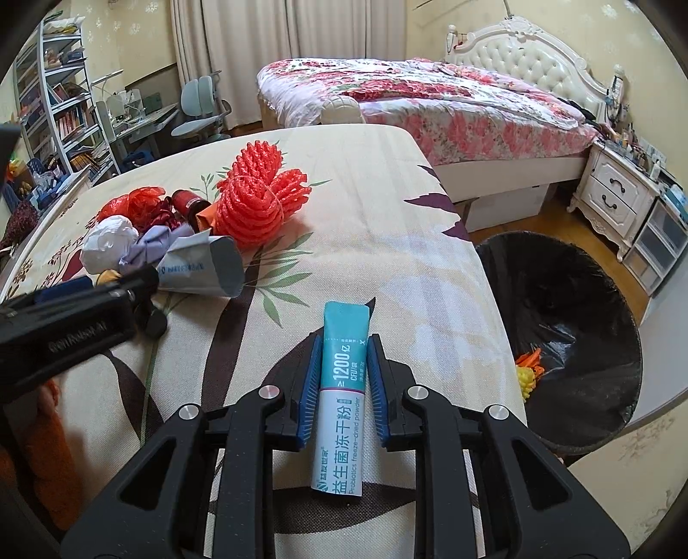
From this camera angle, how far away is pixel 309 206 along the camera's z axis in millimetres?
206

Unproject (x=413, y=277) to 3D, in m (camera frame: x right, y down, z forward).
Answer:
(0.041, 0.000, 0.157)

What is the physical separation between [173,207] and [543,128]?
1.25 meters

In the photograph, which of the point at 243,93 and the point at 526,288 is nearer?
the point at 526,288

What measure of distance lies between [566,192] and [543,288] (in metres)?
1.73

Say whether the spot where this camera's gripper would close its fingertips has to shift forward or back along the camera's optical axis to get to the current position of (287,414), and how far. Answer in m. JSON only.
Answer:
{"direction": "back", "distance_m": 0.058}

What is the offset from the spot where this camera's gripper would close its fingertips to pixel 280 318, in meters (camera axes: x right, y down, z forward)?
(-0.036, -0.015, 0.009)

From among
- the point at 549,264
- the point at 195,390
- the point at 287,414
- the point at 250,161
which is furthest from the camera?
the point at 549,264

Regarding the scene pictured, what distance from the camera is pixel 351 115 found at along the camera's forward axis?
0.49 metres

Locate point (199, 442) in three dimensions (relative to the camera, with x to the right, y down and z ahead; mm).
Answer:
(-41, 46, 56)

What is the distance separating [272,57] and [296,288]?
9.586 ft

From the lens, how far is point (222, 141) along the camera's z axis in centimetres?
35.5

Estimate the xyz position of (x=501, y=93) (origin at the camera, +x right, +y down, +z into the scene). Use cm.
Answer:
(74.4, -87.8, 86.7)

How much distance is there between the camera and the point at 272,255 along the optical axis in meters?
0.17

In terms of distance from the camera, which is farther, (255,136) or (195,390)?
(255,136)

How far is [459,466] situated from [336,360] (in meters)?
0.07

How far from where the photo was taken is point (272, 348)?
0.13 metres

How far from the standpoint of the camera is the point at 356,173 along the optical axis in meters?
0.24

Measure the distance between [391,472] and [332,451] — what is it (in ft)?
0.10

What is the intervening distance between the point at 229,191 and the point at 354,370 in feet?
0.41

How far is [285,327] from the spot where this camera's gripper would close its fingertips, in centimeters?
3.4

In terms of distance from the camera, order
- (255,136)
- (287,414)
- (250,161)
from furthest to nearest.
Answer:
(255,136)
(250,161)
(287,414)

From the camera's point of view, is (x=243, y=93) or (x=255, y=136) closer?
(x=255, y=136)

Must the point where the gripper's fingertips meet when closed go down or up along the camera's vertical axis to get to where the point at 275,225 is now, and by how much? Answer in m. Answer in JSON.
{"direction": "up", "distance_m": 0.068}

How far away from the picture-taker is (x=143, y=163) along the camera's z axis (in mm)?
1421

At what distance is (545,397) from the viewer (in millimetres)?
219

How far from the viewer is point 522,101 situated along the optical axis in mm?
822
